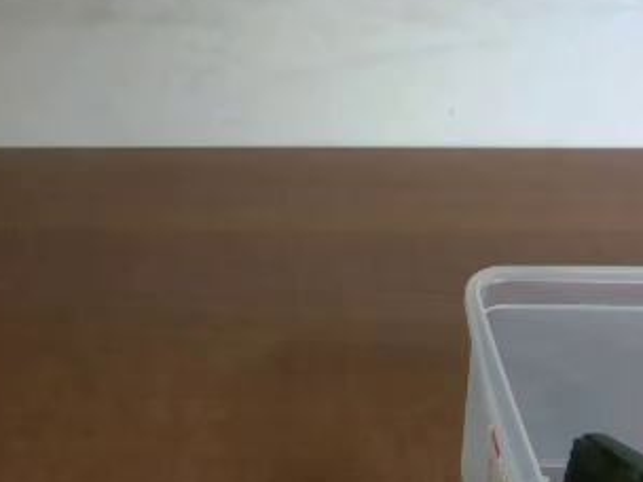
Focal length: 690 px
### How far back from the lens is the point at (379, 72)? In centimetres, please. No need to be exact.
That's 61 centimetres.

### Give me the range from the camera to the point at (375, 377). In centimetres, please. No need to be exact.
I'd estimate 37 centimetres.

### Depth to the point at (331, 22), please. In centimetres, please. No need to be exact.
Around 58 centimetres.

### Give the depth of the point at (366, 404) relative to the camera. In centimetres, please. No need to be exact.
It's about 35 centimetres away.

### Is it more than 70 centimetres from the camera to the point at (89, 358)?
No

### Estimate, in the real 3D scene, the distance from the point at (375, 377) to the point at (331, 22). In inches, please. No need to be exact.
~13 inches

